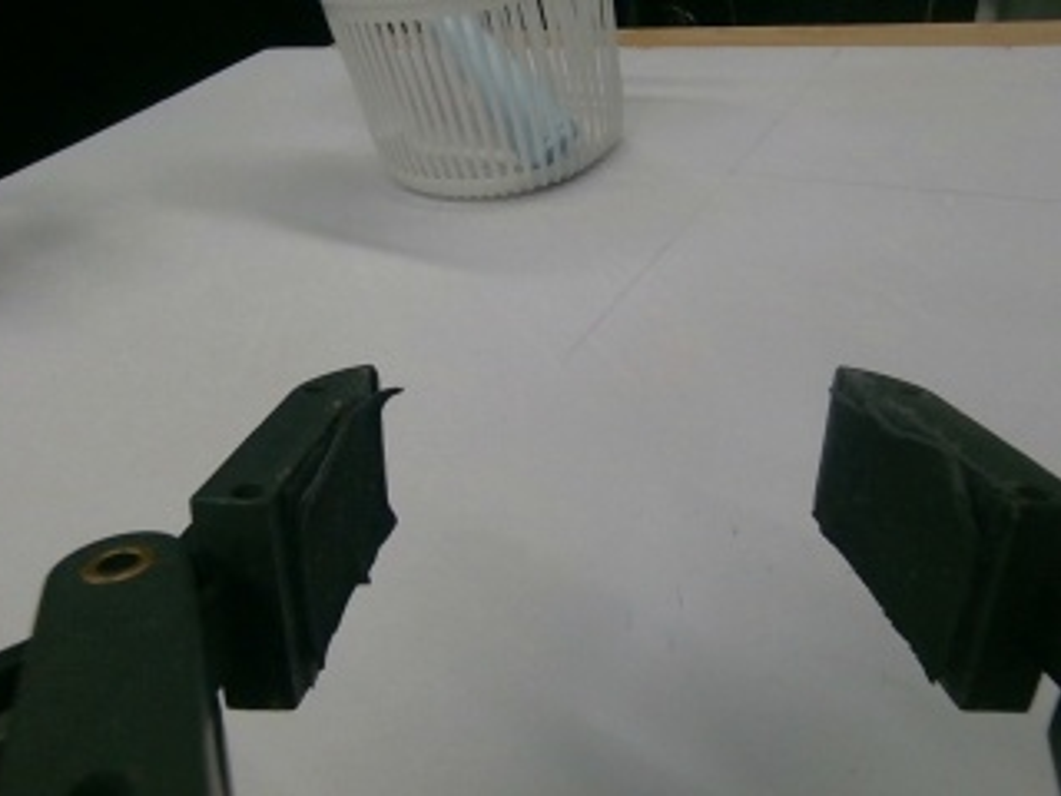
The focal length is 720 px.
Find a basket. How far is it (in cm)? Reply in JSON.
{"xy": [485, 74], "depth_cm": 29.4}
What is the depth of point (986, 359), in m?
0.197
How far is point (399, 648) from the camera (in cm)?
16.6
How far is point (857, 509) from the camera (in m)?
0.092
